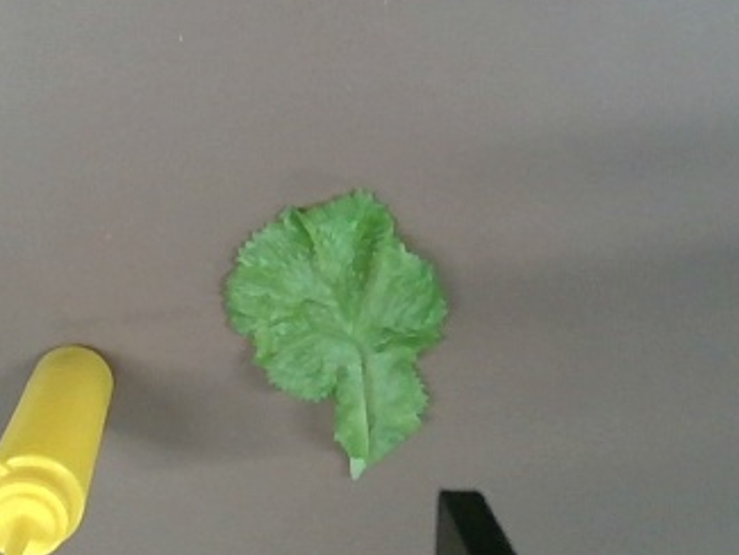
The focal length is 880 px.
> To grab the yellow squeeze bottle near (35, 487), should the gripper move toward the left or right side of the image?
Left.
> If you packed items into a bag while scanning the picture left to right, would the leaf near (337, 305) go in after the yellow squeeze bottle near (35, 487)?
Yes.
